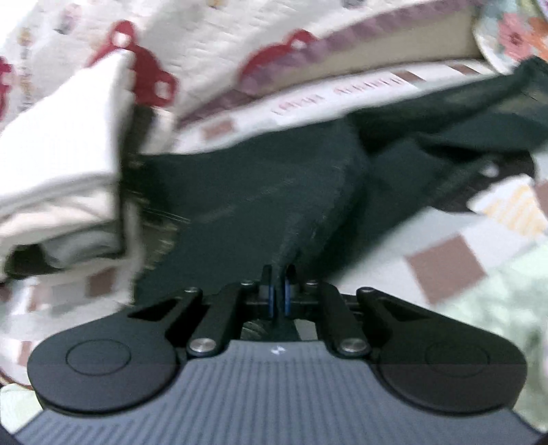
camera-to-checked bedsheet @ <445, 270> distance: 195 mm
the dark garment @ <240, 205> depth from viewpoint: 308 mm
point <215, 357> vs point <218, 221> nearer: point <215, 357>
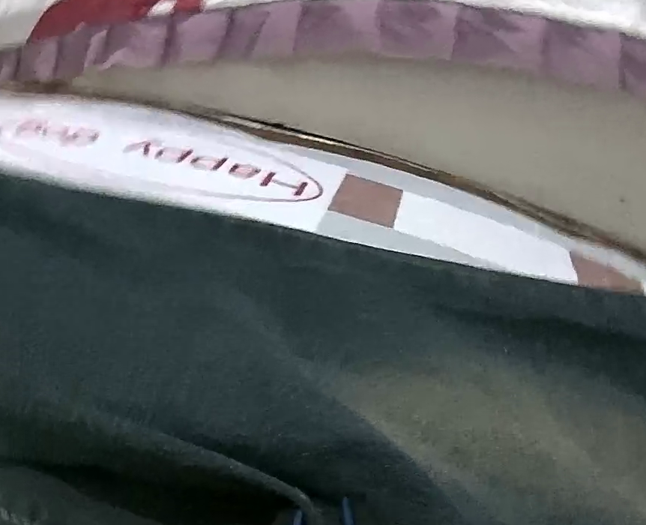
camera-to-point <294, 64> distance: 443 mm
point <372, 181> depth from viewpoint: 450 mm
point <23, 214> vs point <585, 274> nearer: point <23, 214>
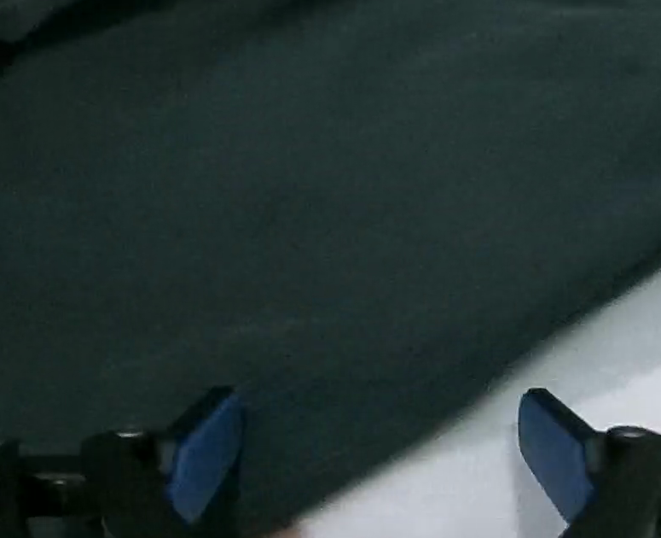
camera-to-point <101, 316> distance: 198 mm
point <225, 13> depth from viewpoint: 259 mm
